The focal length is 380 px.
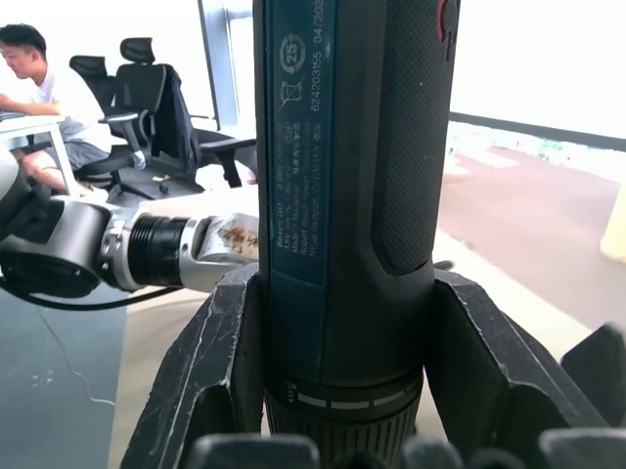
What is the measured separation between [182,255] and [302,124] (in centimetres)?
24.2

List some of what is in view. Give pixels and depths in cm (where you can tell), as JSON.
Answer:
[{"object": "seated person", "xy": [29, 59]}, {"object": "screwdriver", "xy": [342, 195], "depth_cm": 6.5}]

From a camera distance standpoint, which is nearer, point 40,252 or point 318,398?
point 318,398

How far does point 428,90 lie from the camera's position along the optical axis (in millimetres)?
64

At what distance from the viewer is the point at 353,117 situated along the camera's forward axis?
0.061 metres

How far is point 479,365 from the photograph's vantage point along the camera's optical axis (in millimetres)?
63

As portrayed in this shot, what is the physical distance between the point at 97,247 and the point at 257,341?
10.26 inches

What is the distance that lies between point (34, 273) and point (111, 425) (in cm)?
12.6

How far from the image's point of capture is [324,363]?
75 millimetres

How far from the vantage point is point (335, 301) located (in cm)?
7.0

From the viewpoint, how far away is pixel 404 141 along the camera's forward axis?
64 millimetres

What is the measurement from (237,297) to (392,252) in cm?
3.0

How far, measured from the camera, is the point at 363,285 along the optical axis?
0.069 m

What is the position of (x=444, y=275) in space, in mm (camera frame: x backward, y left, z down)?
(-84, -29, 10)

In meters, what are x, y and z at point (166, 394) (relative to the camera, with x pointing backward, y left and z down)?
(-0.057, 0.022, 0.025)

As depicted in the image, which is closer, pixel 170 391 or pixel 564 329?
pixel 170 391

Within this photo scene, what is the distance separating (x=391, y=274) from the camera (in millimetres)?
70
